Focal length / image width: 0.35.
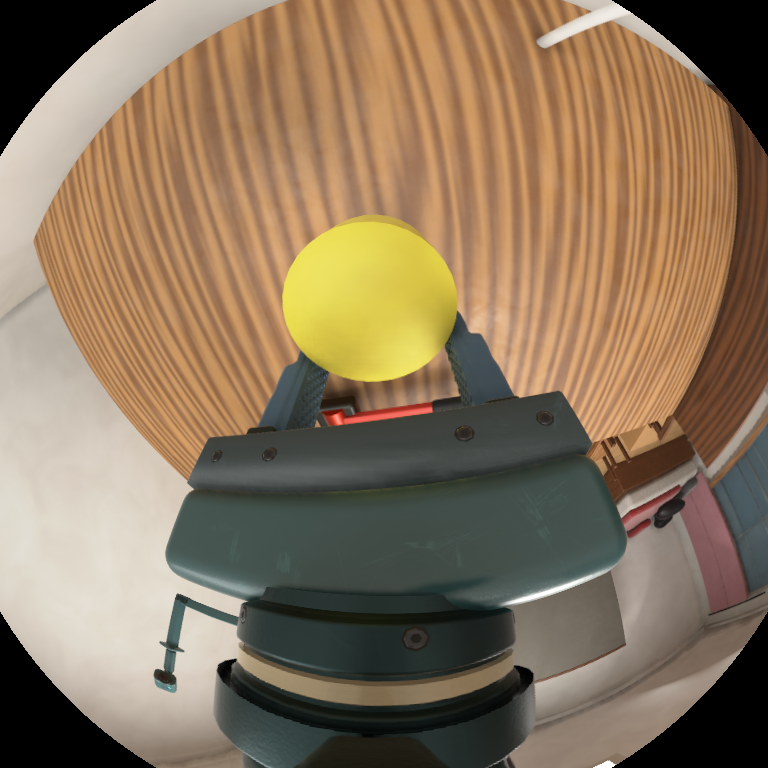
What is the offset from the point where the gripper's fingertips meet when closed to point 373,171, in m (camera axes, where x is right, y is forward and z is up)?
(-0.011, 0.078, 0.203)

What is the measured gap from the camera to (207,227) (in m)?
0.254

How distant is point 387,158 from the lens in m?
0.218

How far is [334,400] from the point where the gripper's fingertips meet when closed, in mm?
268

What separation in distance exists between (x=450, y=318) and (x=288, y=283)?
2.75 inches

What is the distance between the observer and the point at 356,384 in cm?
41.8

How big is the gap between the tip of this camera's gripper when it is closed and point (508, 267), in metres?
0.245

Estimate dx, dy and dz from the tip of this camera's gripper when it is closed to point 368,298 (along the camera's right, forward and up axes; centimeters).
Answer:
(-0.6, -4.9, 0.6)

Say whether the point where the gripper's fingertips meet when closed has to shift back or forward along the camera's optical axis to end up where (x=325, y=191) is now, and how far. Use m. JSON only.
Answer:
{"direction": "forward", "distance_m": 0.092}

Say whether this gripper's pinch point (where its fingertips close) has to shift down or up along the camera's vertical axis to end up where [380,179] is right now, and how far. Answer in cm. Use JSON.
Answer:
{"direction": "up", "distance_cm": 19.6}

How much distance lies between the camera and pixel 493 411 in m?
0.062

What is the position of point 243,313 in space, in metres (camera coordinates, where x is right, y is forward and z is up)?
(-0.200, 0.338, 0.100)

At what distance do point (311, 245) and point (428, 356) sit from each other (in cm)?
7.1

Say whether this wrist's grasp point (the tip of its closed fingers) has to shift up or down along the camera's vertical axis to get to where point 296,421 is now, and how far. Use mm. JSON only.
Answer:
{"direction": "down", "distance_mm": 42}

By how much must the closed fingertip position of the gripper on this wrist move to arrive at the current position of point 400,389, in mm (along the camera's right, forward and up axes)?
(26, 274, -36)

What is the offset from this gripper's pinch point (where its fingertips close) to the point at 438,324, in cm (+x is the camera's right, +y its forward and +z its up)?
(2.3, -4.0, -0.2)

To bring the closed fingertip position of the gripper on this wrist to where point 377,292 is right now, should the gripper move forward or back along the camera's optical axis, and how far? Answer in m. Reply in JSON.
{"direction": "back", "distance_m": 0.051}

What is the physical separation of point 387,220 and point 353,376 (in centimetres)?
7.5

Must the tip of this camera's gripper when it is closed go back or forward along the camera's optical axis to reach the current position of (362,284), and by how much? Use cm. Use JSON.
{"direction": "back", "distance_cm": 5.3}

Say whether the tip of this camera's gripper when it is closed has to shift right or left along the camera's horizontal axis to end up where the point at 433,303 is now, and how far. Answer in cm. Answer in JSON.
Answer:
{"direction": "right", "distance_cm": 2.0}
